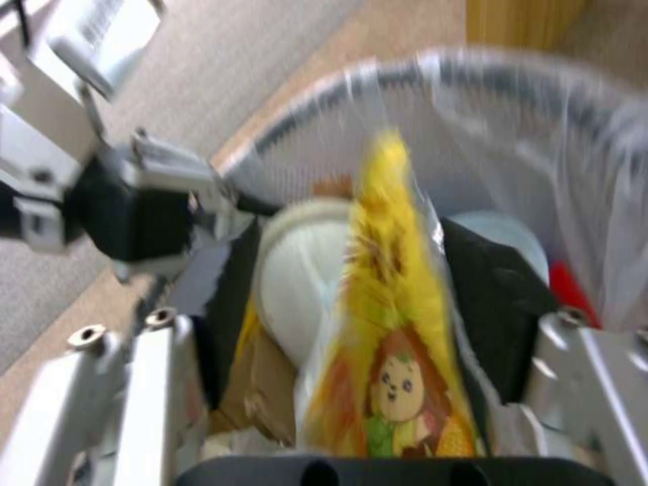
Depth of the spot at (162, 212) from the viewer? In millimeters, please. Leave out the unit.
164
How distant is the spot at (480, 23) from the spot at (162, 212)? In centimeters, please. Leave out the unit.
49.6
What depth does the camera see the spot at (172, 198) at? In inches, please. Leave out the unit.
6.5
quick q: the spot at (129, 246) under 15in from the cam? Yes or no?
yes
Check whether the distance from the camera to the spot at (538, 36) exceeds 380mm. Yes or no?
yes
